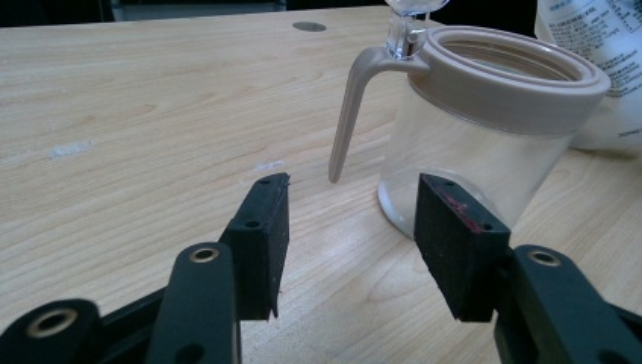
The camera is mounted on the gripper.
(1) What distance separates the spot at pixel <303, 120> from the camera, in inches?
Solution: 10.4 inches.
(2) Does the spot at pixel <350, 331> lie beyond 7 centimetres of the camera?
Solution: Yes.
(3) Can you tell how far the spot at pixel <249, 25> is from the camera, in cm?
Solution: The depth is 44.8 centimetres.
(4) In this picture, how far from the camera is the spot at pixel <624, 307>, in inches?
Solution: It's roughly 6.3 inches from the lens.
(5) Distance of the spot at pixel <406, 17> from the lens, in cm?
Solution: It's 12.5 centimetres away.
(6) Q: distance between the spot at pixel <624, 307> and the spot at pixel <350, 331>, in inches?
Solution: Just about 5.4 inches.
